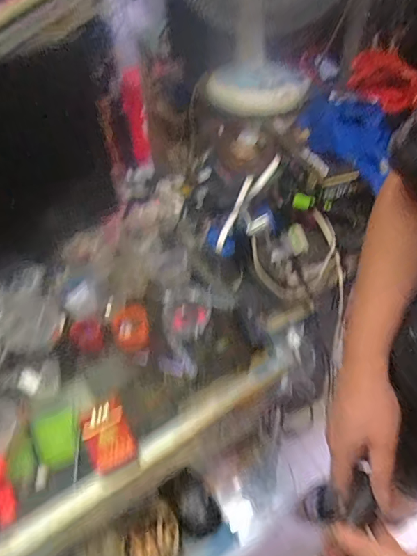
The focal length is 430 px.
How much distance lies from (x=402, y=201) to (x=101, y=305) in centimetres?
52.5

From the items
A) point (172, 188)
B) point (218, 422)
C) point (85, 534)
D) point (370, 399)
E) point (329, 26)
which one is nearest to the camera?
point (370, 399)

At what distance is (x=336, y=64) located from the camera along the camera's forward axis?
1170 mm

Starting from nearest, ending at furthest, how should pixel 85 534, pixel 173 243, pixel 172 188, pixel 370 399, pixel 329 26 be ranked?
1. pixel 370 399
2. pixel 85 534
3. pixel 173 243
4. pixel 172 188
5. pixel 329 26

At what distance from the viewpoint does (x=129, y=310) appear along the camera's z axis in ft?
2.481

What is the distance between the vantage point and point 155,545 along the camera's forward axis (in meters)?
0.618

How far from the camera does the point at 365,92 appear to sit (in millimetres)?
939

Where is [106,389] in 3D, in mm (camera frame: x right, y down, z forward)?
(-185, 201, 798)

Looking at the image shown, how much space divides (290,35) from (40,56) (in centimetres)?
72.6

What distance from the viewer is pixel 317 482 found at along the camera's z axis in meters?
1.255

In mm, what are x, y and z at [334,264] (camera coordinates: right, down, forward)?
(275, -31, 926)

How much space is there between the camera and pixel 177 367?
0.687 metres

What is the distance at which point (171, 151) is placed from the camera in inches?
59.60

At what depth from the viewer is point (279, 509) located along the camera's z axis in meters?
1.227

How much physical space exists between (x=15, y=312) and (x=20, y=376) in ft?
0.329

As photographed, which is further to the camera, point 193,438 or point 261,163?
point 261,163

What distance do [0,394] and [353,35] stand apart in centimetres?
116.8

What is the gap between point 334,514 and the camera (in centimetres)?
124.4

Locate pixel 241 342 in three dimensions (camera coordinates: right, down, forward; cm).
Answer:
(6.1, 11.8, 80.0)

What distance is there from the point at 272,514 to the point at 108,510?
0.793 m

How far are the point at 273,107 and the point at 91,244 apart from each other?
693 mm

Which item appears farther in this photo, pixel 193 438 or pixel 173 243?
pixel 173 243

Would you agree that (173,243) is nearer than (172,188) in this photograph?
Yes
